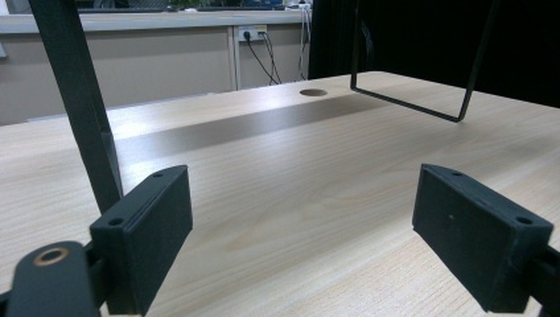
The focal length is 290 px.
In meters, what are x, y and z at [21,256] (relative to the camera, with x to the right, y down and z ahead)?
(-0.155, 0.059, 0.171)

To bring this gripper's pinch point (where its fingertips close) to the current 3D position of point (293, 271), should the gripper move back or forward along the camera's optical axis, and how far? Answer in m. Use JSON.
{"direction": "forward", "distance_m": 0.050}

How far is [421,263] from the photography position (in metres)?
0.168

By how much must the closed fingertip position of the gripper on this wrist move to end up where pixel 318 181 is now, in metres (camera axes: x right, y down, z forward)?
(0.024, 0.012, 0.135)

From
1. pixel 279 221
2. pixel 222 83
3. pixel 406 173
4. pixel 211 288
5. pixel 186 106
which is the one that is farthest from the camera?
pixel 222 83

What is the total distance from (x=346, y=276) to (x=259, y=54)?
145.8 cm

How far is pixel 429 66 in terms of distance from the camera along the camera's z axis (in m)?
0.913

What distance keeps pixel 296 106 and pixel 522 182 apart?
28.7 cm

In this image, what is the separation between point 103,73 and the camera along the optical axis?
1202 millimetres

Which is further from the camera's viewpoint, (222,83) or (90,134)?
(222,83)

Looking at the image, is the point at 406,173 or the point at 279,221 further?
the point at 406,173

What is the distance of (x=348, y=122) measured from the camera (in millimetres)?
378

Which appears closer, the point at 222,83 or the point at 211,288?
the point at 211,288

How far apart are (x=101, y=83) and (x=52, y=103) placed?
0.698 ft

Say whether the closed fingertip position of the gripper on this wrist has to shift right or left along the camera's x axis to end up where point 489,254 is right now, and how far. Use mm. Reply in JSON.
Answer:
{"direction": "right", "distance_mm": 41}

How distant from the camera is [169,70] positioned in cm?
131.1

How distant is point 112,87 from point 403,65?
3.885 ft

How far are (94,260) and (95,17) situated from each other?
141.7cm

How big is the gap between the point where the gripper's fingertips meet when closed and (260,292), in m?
0.075

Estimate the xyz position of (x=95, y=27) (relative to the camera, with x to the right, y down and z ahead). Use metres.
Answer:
(-0.721, -0.516, 1.112)

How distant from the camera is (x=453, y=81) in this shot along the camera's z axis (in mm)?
843

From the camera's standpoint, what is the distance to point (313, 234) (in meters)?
0.190

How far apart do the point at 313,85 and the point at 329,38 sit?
830mm

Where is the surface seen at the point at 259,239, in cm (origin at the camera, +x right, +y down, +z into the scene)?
(-1.3, 5.2, 18.5)

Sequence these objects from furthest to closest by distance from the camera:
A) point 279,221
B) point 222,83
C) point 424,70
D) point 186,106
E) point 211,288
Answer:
point 222,83 → point 424,70 → point 186,106 → point 279,221 → point 211,288

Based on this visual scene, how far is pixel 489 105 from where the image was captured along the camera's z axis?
0.456 meters

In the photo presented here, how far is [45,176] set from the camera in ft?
0.836
